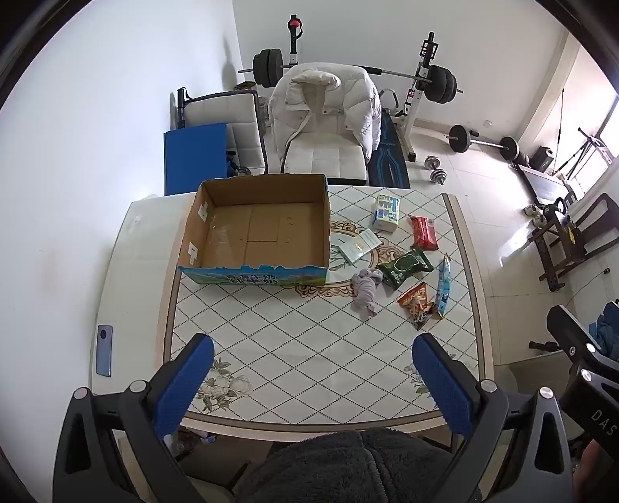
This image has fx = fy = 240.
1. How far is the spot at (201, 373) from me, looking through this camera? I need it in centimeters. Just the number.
9.6
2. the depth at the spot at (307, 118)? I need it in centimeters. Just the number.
116.2
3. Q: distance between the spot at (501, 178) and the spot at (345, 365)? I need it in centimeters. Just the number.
248.1
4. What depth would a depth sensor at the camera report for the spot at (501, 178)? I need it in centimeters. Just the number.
176.8
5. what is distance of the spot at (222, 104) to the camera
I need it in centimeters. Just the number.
88.1
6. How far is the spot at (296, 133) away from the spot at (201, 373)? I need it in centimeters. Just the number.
134.0
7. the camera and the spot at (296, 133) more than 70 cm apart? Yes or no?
Yes.
